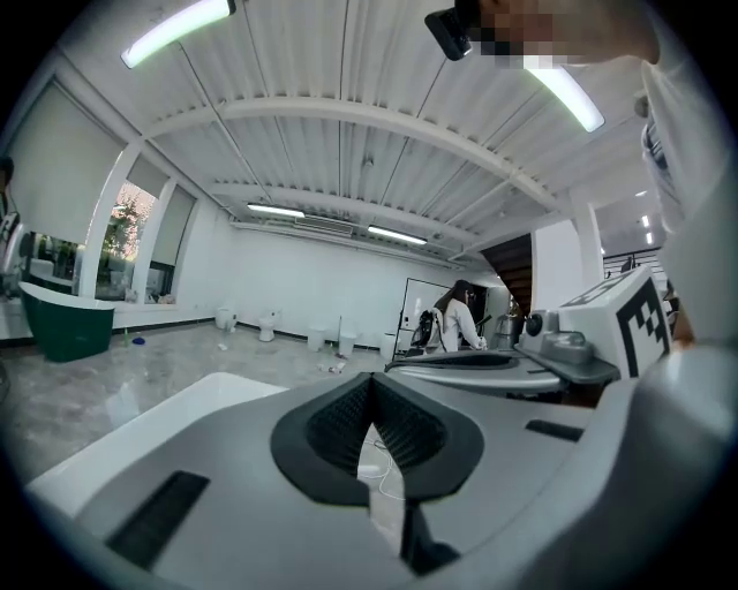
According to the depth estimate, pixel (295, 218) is 11.8 ft from the camera.
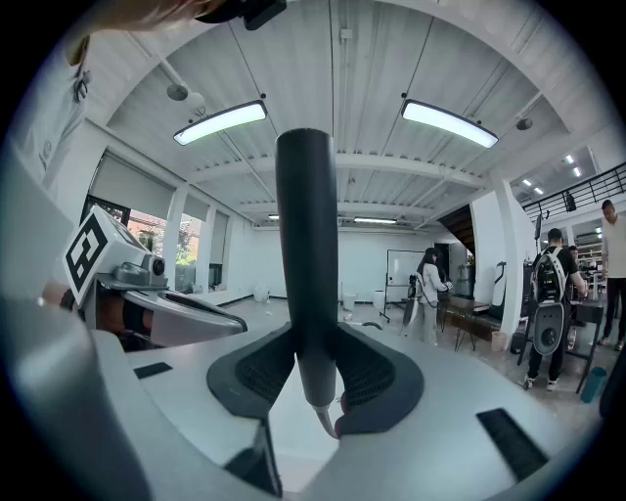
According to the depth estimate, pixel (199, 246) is 9.9 ft from the camera.
